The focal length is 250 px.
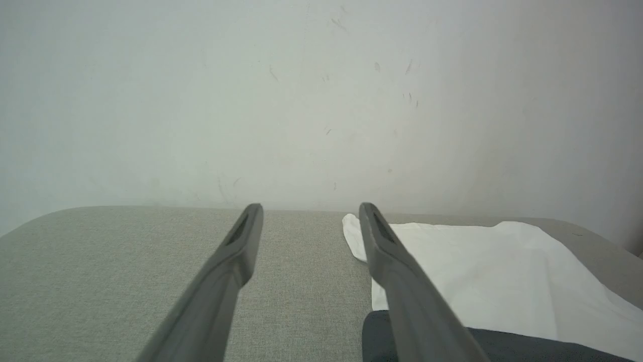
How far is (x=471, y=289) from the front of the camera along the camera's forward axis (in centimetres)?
28.1

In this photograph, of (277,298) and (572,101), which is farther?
(572,101)

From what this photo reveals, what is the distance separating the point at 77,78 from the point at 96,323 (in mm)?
478

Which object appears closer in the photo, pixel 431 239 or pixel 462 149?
pixel 431 239

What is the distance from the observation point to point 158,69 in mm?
457

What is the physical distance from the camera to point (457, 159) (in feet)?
1.90

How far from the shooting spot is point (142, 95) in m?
0.47

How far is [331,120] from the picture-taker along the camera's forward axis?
1.703 ft

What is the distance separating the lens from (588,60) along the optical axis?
19.64 inches

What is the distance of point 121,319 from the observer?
0.22 meters

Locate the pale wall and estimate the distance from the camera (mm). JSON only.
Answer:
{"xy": [301, 100], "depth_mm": 497}

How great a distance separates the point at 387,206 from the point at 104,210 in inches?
22.82

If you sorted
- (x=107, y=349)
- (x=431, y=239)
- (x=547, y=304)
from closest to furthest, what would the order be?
(x=107, y=349) < (x=547, y=304) < (x=431, y=239)

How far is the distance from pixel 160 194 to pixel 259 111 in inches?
12.23

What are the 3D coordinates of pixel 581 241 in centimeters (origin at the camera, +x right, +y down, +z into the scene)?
(47.5, 12.4, 42.3)

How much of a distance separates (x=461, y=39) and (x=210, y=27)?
0.47 meters

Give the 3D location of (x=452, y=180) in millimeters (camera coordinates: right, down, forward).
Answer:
(325, 17, 601)

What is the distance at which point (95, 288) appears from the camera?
250mm
